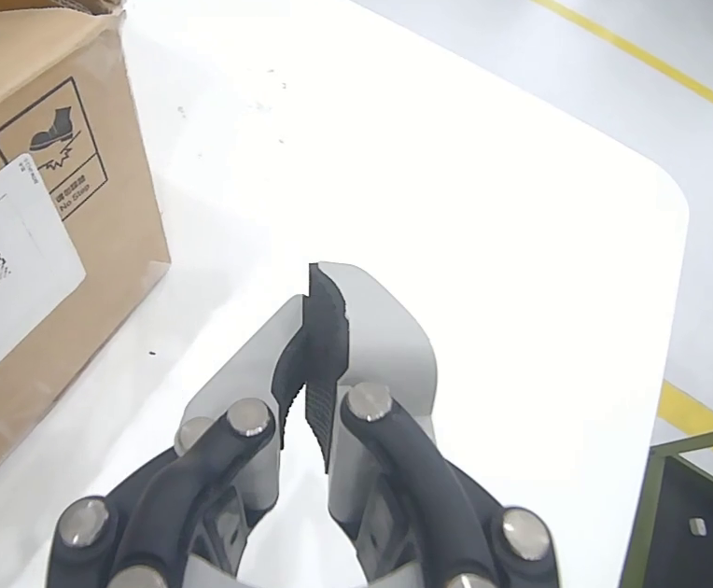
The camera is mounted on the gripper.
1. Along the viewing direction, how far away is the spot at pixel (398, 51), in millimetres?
427 millimetres, roughly.
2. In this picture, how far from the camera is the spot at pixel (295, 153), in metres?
It's roughly 0.343 metres from the lens.
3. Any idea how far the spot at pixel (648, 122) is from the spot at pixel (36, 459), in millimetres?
About 1926 millimetres.
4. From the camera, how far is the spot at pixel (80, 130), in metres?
The depth is 0.144 metres.
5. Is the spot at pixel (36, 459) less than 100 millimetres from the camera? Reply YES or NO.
NO
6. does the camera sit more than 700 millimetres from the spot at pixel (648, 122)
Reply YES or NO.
YES
